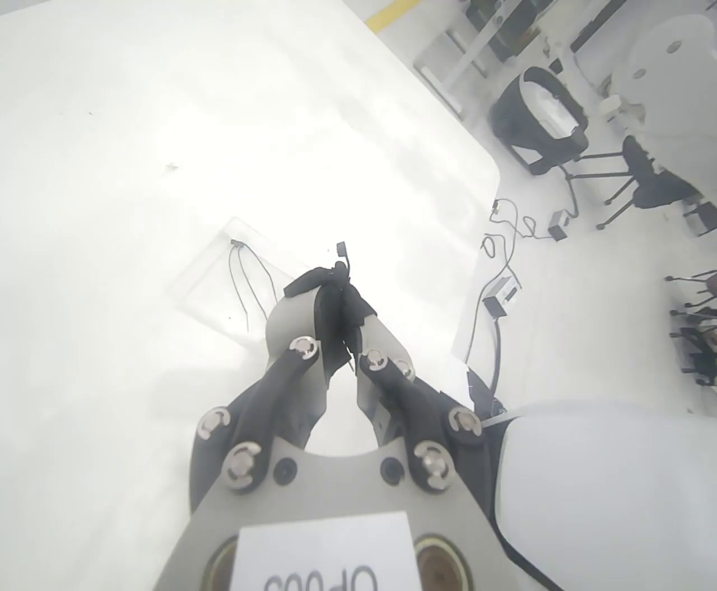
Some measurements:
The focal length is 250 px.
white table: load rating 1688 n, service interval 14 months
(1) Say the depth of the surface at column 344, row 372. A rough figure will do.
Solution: 288 mm
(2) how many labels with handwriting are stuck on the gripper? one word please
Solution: one
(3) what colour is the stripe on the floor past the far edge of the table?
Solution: the stripe is yellow.
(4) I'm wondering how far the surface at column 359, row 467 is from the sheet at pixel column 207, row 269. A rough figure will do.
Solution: 248 mm
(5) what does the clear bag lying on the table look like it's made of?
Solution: it looks like thin, see-through plastic.
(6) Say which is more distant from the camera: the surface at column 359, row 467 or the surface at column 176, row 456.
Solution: the surface at column 176, row 456
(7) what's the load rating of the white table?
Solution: 1688 n
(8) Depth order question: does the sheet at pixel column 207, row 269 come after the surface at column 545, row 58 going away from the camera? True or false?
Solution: false
